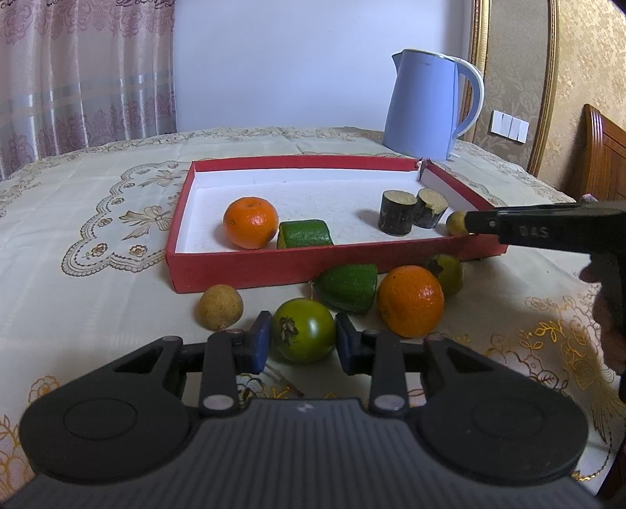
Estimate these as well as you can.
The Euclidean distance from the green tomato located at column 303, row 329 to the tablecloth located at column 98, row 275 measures 176 millimeters.
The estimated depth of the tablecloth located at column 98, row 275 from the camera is 191 millimeters.
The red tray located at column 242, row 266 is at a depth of 182 millimeters.
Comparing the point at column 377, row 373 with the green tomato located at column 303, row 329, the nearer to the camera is the point at column 377, row 373.
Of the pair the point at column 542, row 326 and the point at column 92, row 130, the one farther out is the point at column 92, row 130.
